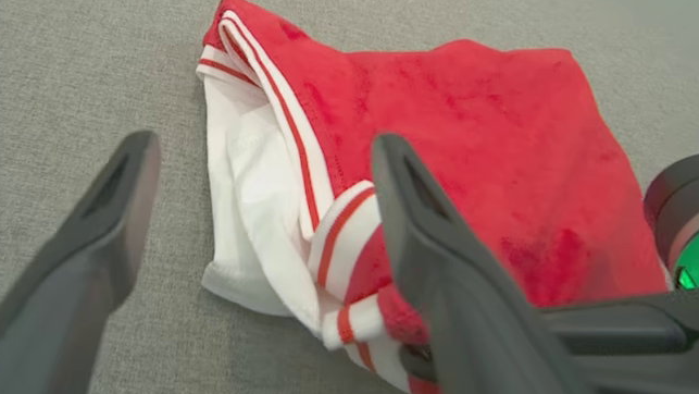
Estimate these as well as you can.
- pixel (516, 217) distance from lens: 23.2 cm
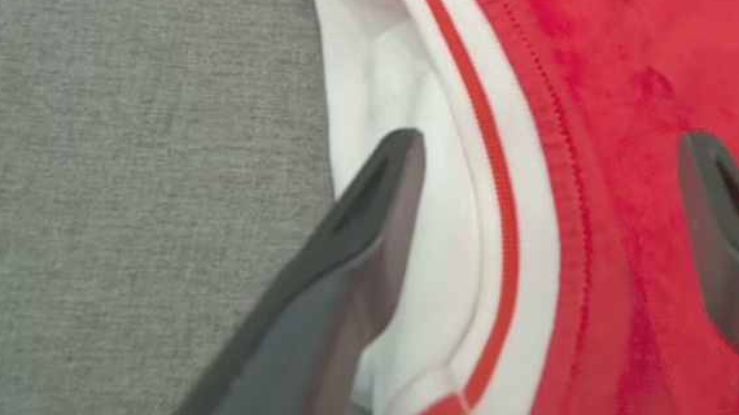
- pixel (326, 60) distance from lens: 14.8 cm
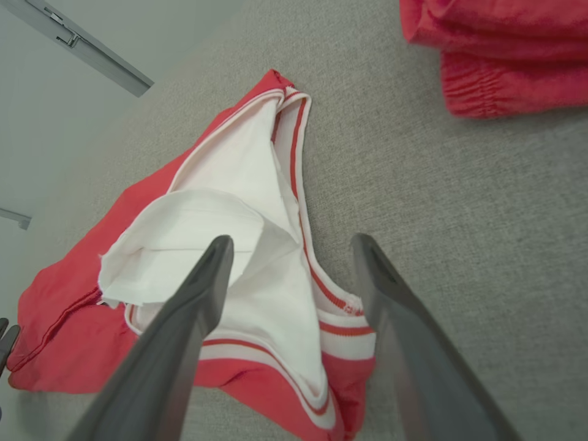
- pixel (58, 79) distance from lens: 66.5 cm
